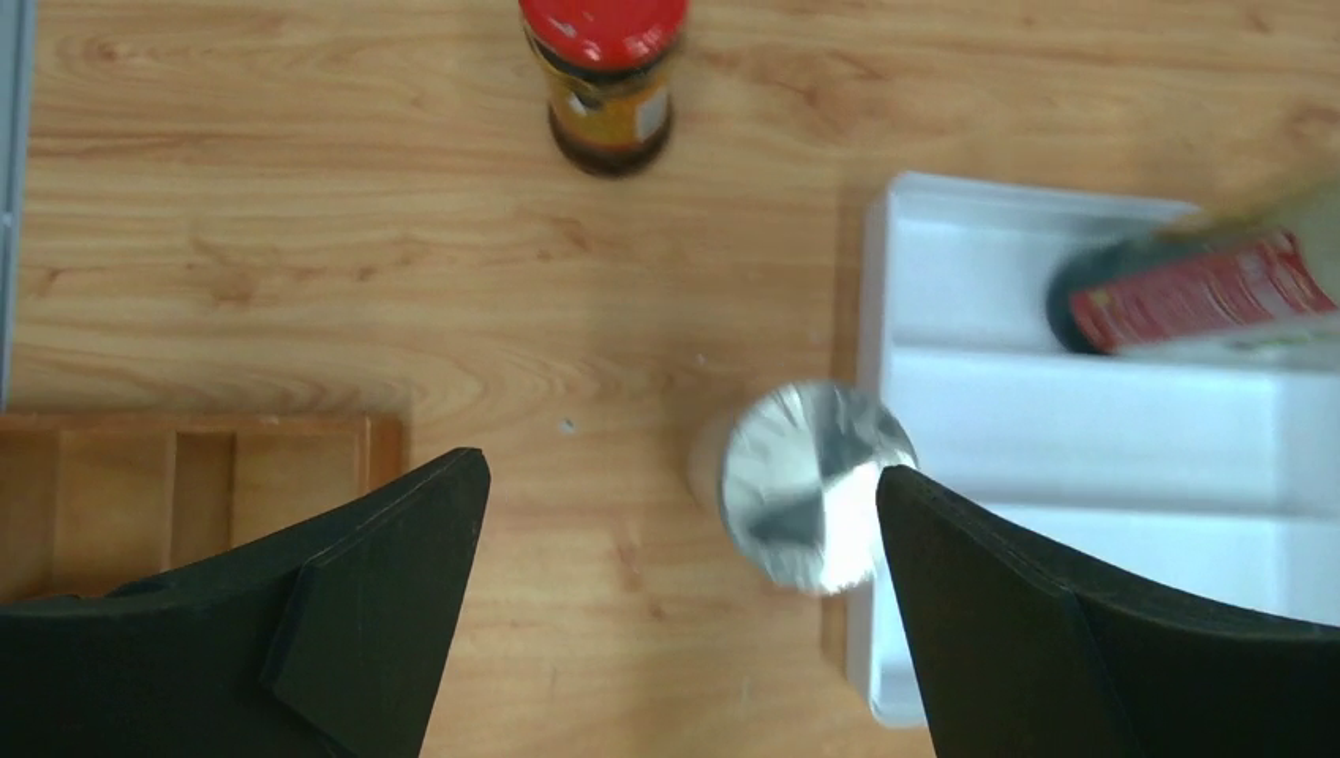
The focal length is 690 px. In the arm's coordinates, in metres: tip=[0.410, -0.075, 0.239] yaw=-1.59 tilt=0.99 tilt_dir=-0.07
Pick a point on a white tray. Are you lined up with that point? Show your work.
White tray: at (1155, 461)
Going straight down, the gripper lands at: (650, 466)
Gap right in the image ≈ 0.295 m
Gap up in the image ≈ 0.007 m
Image right, in the arm's axes = (cos(yaw), sin(yaw)) = (cos(-1.59), sin(-1.59)) = (-0.019, -1.000)
Image up, in the arm's axes = (-sin(yaw), cos(yaw)) = (1.000, -0.019)
Move = gap right · image right + gap up · image up = 0.295 · (-0.019, -1.000) + 0.007 · (1.000, -0.019) = (0.001, -0.295) m
New position = tip + move = (0.410, -0.075) + (0.001, -0.295) = (0.411, -0.370) m
Length of the move = √(0.001² + (-0.295)²) = 0.295 m
Lined up (within 0.02 m)? 0.295 ≥ 0.02, so no
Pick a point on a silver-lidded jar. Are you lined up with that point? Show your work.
Silver-lidded jar: at (789, 458)
Going straight down, the gripper lands at: (650, 466)
Gap right in the image ≈ 0.041 m
Gap up in the image ≈ 0.004 m
Image right, in the arm's axes = (cos(yaw), sin(yaw)) = (cos(-1.59), sin(-1.59)) = (-0.019, -1.000)
Image up, in the arm's axes = (-sin(yaw), cos(yaw)) = (1.000, -0.019)
Move = gap right · image right + gap up · image up = 0.041 · (-0.019, -1.000) + 0.004 · (1.000, -0.019) = (0.003, -0.041) m
New position = tip + move = (0.410, -0.075) + (0.003, -0.041) = (0.413, -0.116) m
Length of the move = √(0.003² + (-0.041)²) = 0.041 m
Lined up (within 0.02 m)? 0.041 ≥ 0.02, so no
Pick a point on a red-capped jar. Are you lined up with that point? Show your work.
Red-capped jar: at (602, 40)
Going straight down, the gripper lands at: (650, 466)
Gap right in the image ≈ -0.025 m
Gap up in the image ≈ 0.154 m
Image right, in the arm's axes = (cos(yaw), sin(yaw)) = (cos(-1.59), sin(-1.59)) = (-0.019, -1.000)
Image up, in the arm's axes = (-sin(yaw), cos(yaw)) = (1.000, -0.019)
Move = gap right · image right + gap up · image up = -0.025 · (-0.019, -1.000) + 0.154 · (1.000, -0.019) = (0.154, 0.022) m
New position = tip + move = (0.410, -0.075) + (0.154, 0.022) = (0.564, -0.053) m
Length of the move = √(0.154² + 0.022²) = 0.156 m
Lined up (within 0.02 m)? 0.156 ≥ 0.02, so no
